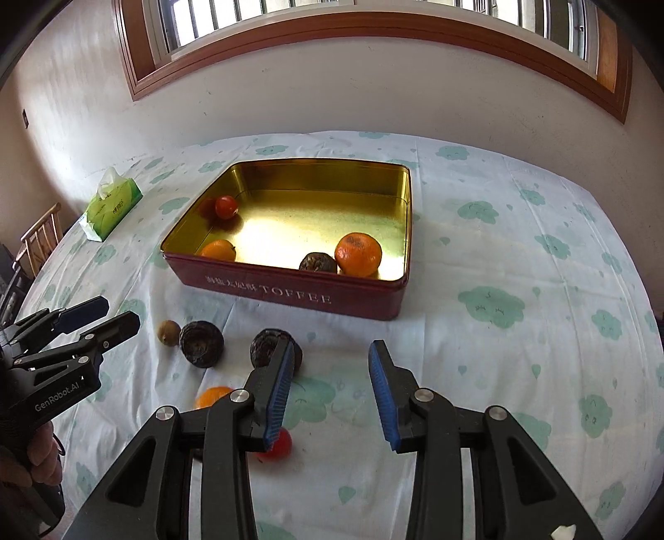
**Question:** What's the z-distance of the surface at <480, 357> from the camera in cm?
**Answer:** About 17.4 centimeters.

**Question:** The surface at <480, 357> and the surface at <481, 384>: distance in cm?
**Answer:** About 2.3 centimeters.

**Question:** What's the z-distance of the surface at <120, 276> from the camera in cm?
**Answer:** About 26.8 centimeters.

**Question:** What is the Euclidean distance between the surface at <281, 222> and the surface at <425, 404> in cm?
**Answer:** About 26.3 centimeters.

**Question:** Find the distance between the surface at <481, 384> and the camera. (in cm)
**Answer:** About 16.1 centimeters.

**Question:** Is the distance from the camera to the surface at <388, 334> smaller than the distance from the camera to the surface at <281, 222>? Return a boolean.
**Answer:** True

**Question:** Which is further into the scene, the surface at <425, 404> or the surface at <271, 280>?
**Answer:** The surface at <271, 280>.

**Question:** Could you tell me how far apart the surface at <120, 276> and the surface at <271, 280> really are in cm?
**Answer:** About 26.0 centimeters.

